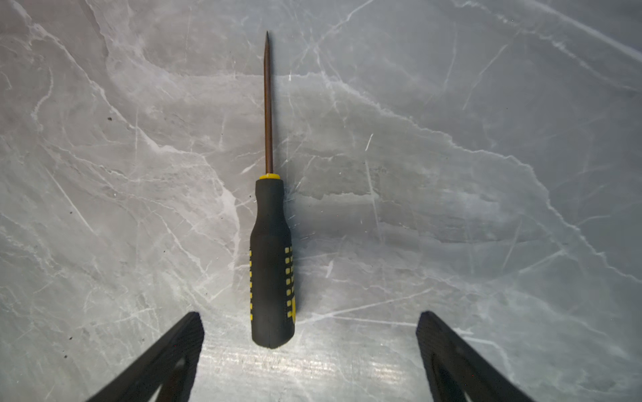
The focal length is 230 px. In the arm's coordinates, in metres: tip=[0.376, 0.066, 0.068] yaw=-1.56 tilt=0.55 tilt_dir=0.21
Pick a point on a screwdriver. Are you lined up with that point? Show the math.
Screwdriver: pixel (273, 307)
Spot straight below the gripper: (322, 282)
Offset right in the image ~ -0.026 m
Offset up in the image ~ -0.007 m
Image right, in the arm's axes = (cos(yaw), sin(yaw)) = (cos(-1.56), sin(-1.56)) = (0.011, -1.000)
Image up, in the arm's axes = (-sin(yaw), cos(yaw)) = (1.000, 0.011)
Move = offset right * image right + offset up * image up = -0.026 * (0.011, -1.000) + (-0.007) * (1.000, 0.011) = (-0.007, 0.026) m
Target = tip + move = (0.376, 0.066) + (-0.007, 0.026) = (0.369, 0.092) m
Distance to move = sqrt((-0.007)**2 + 0.026**2) = 0.027 m
Lined up (within 0.02 m)? 0.027 >= 0.02, so no
